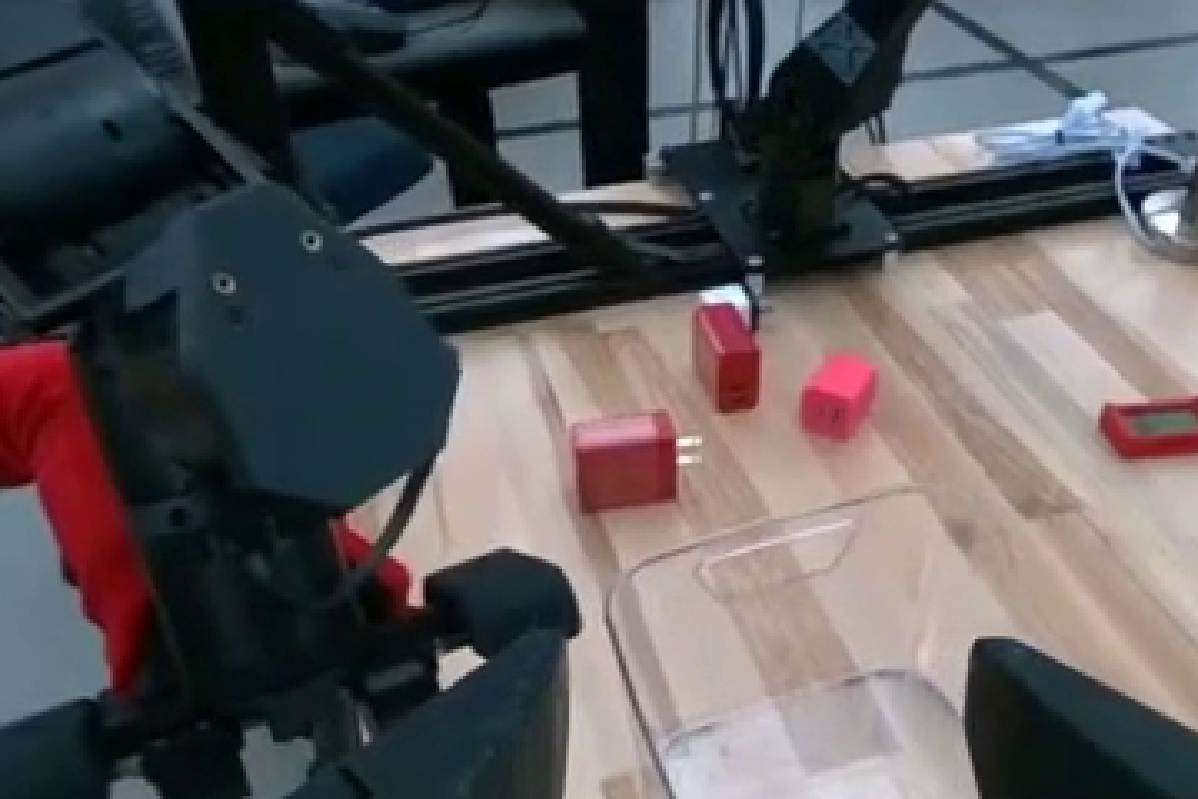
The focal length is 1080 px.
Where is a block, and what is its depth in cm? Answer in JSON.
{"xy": [843, 384], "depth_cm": 64.7}
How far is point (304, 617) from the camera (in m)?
0.25
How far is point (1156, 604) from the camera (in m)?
0.55
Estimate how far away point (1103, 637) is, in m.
0.54
